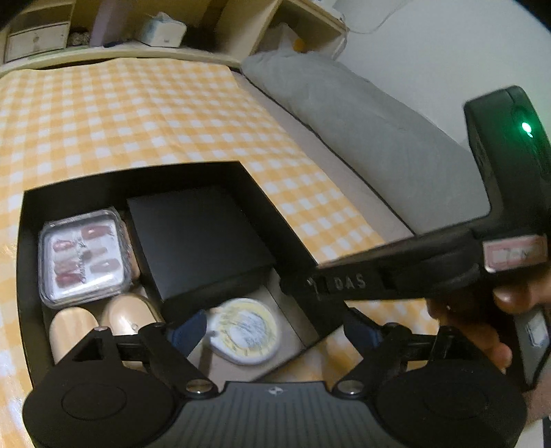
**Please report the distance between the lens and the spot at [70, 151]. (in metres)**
0.217 m.

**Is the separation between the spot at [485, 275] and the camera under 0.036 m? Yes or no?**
No.

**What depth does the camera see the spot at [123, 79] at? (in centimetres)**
33.1 cm.

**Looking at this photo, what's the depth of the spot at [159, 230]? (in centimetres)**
17.7 cm.

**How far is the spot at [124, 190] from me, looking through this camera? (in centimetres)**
17.8 cm.

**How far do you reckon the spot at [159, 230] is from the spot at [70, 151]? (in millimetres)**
191 mm.

